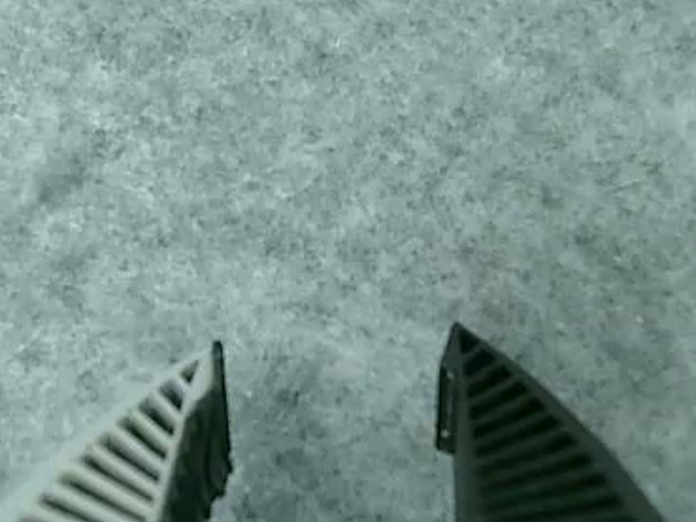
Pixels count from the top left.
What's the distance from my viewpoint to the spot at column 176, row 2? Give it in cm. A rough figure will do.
The camera is 17 centimeters from the spot at column 176, row 2.
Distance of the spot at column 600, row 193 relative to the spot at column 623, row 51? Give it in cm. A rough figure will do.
My estimate is 3 centimeters.
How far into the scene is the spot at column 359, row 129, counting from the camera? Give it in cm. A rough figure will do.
I'd estimate 18 centimeters.
